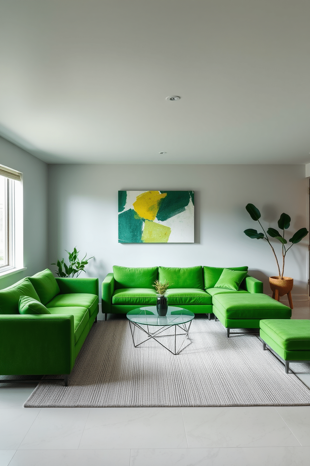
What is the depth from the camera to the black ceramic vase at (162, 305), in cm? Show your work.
Edges: (161, 295), (161, 316)
Real span across the view ≈ 25.0 cm
Apparent span = 316 − 295 = 21 px
Focal length ≈ 320 px
Distance = focal length × real span ÷ apparent span = 320 × 25.0 ÷ 21 = 381.0 cm
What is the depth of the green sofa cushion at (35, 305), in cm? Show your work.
Edges: (18, 311), (49, 311)
Real span across the view ≈ 29.1 cm
Apparent span = 49 − 18 = 31 px
Distance = focal length × real span ÷ apparent span = 320 × 29.1 ÷ 31 = 300.4 cm
